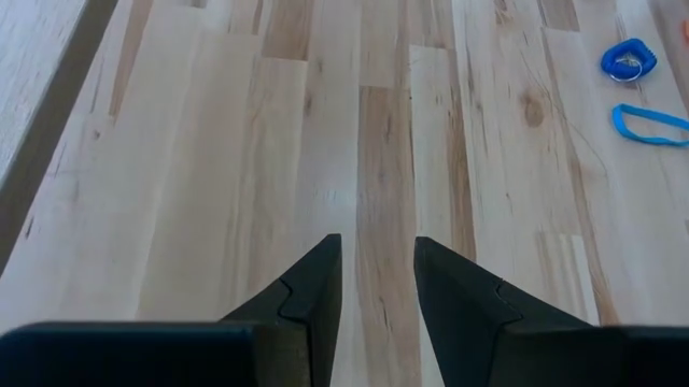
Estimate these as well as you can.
Question: What distance separates the surface at (436, 256) from the camera?
Answer: 8.9 cm

Question: depth from camera for the surface at (188, 183)
Answer: 24.4 cm

Question: How far back from the lens is the surface at (463, 134)?
Answer: 28.5 cm

Question: What depth would a depth sensor at the camera report for the surface at (373, 159)?
Answer: 26.7 cm

Question: Camera-wise, the surface at (284, 354) or the surface at (610, 233), which is closer?
Answer: The surface at (284, 354)

